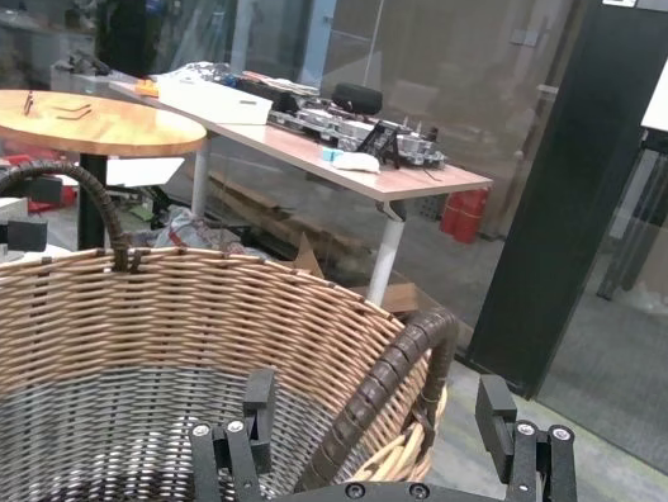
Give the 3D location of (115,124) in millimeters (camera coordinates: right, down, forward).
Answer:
(-550, -318, 1269)

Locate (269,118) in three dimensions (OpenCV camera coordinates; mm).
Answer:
(-226, -464, 1761)

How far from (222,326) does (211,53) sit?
284.8cm

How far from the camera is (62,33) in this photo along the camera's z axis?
3398mm

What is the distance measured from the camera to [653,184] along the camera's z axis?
1.438 m

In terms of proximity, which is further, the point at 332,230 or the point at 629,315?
the point at 332,230

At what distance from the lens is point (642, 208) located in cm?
146.9

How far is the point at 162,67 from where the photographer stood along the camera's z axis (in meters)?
3.242

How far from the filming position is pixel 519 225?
1.688 m

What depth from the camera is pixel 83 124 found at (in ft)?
3.937

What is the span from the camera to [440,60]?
6.094ft

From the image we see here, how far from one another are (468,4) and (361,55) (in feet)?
1.900

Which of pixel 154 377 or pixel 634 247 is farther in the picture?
pixel 634 247

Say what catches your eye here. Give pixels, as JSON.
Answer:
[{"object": "handle", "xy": [382, 373]}]

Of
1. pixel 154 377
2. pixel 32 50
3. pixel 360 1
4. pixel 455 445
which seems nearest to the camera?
pixel 154 377

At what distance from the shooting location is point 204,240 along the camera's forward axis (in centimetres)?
198.8

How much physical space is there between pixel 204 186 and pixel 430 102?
101.5cm

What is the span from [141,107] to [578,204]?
54.77 inches
